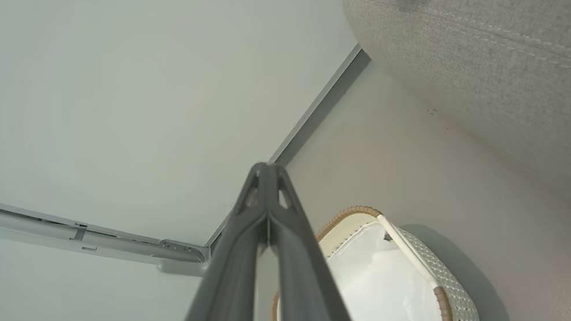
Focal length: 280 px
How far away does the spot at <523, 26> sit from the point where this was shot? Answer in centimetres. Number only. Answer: 17.1
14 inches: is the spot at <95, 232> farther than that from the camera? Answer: yep
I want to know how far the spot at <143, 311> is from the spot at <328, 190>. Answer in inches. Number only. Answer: 22.6
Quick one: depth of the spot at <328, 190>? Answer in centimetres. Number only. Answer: 72.6
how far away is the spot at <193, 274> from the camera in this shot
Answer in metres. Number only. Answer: 0.881
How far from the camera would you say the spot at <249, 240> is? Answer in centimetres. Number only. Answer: 7.2
